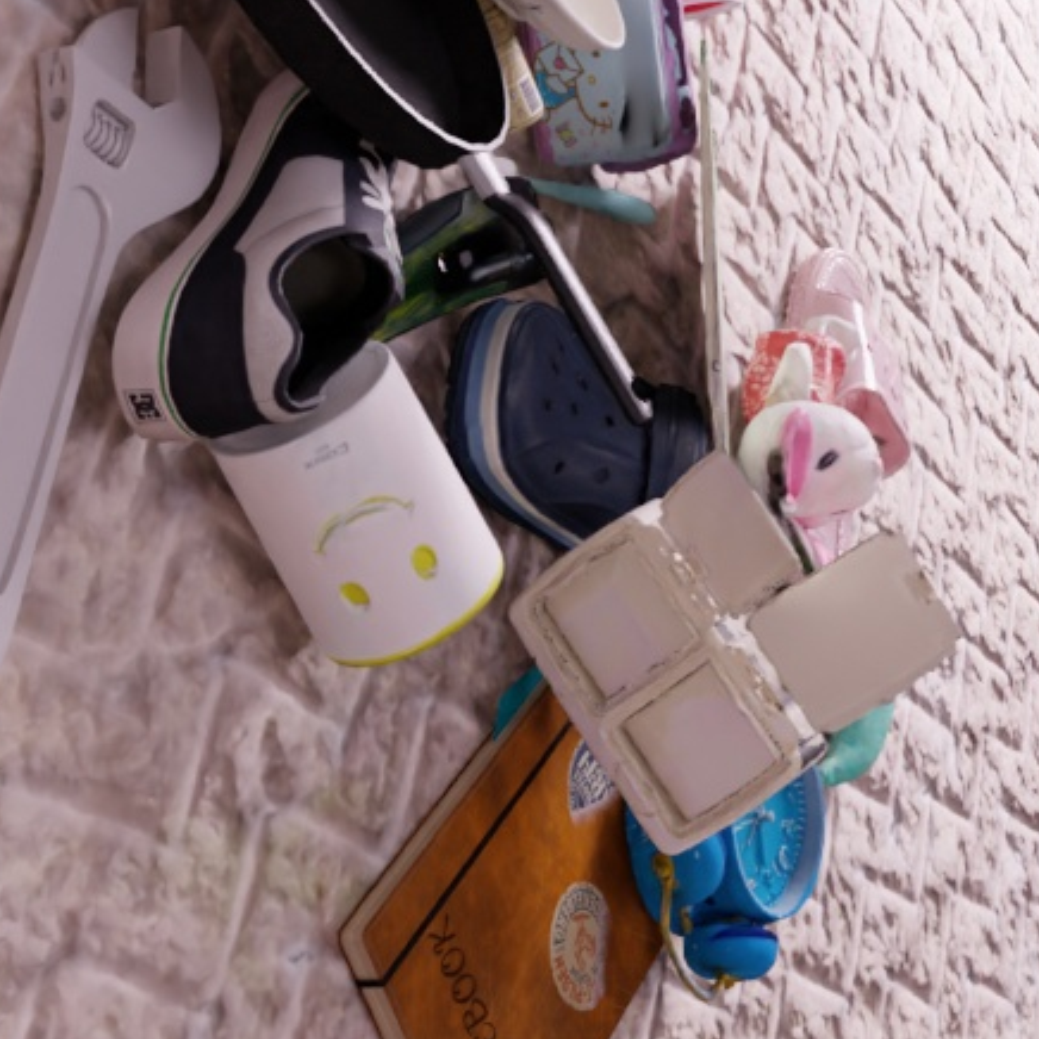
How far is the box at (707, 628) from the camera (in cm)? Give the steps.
Opposite edges: (589, 748), (899, 536)
Actual size across the view ~ 16.6 cm
Apparent size = sqrt((899 - 589)**2 + (748 - 536)**2) = 376 px
Focal length ~ 2190 px
Distance from the camera = focal length * actual size / apparent size = 2190 * 16.6 / 376 = 96.7 cm
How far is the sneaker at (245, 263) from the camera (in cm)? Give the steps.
Opposite edges: (347, 124), (144, 437)
Actual size across the view ~ 14.9 cm
Apparent size = sqrt((347 - 144)**2 + (437 - 124)**2) = 373 px
Distance from the camera = focal length * actual size / apparent size = 2190 * 14.9 / 373 = 87.5 cm
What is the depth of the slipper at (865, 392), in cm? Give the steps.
Opposite edges: (837, 247), (852, 545)
Actual size across the view ~ 18.4 cm
Apparent size = sqrt((852 - 837)**2 + (545 - 247)**2) = 298 px
Distance from the camera = focal length * actual size / apparent size = 2190 * 18.4 / 298 = 135.2 cm
